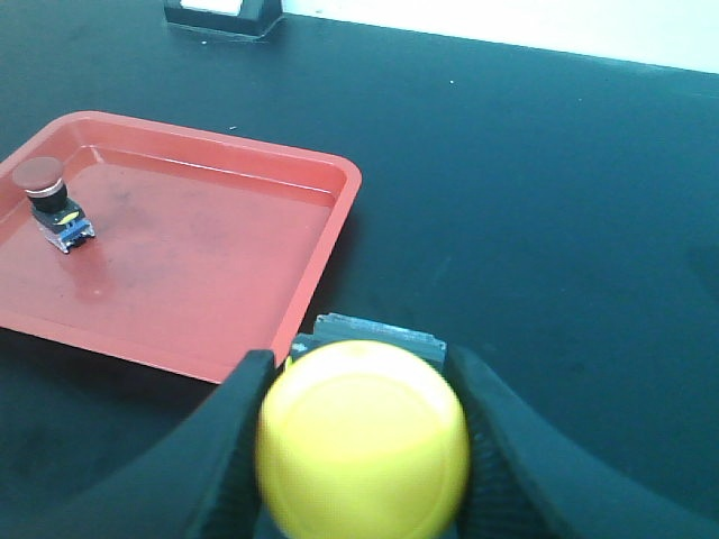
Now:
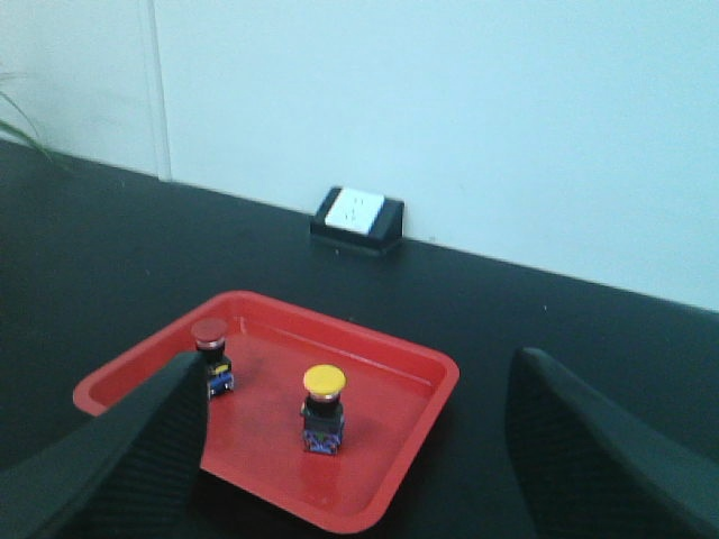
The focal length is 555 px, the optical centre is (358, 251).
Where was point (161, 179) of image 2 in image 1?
out of view
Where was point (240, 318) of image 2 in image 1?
[91, 145]
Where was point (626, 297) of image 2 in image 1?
[537, 56]
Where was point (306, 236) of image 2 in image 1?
[161, 26]
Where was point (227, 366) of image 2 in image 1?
[77, 213]
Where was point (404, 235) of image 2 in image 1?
[286, 9]
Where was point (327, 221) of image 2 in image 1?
[184, 4]
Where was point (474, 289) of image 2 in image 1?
[372, 70]
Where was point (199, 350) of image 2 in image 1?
[33, 200]
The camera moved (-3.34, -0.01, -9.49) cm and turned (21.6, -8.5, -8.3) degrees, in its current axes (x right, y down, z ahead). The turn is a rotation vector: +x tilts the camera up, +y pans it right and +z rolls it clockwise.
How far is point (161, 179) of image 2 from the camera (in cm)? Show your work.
In image 1: out of view, so can't triangulate
Depth by eye: about 124.9 cm
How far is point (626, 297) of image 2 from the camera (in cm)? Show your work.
In image 1: (537, 56)
Lens distortion: small
With the camera's turn undone = (537, 56) rotated by (-21.6, 8.5, 8.3) degrees = (634, 301)
Shift in x = 634 - 626 = 8 px, too small to triangulate
Depth by eye: about 84.4 cm
